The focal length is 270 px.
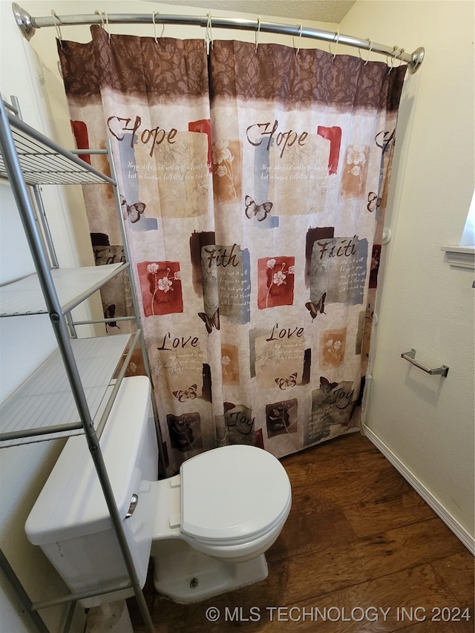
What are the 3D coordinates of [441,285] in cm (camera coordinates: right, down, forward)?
(86, -13, 115)

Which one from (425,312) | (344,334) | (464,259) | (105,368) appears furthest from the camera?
(344,334)

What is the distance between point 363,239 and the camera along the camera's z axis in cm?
134

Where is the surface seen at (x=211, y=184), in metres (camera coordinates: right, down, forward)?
(-0.10, -0.52, 1.08)

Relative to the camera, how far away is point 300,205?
3.95 ft

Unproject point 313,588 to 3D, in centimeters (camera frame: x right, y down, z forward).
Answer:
(29, 105, 105)

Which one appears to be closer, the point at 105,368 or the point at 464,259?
the point at 105,368

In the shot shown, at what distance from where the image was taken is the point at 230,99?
40.3 inches

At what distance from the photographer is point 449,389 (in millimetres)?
1161

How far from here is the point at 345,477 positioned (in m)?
1.47

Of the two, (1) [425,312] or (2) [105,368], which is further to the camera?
(1) [425,312]

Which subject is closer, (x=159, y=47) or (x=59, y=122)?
(x=159, y=47)

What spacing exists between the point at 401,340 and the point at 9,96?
1.82 meters

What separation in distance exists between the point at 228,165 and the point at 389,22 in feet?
3.29

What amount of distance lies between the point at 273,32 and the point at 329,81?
0.29 metres

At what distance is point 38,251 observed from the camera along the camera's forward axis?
403 millimetres

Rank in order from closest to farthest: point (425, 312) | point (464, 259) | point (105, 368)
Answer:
1. point (105, 368)
2. point (464, 259)
3. point (425, 312)

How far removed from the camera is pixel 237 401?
1418 mm

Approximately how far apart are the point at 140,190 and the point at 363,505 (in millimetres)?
1744

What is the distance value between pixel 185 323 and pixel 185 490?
660 millimetres

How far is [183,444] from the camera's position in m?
1.44

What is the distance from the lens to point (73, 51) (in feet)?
3.06

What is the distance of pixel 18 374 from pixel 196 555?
0.98 m
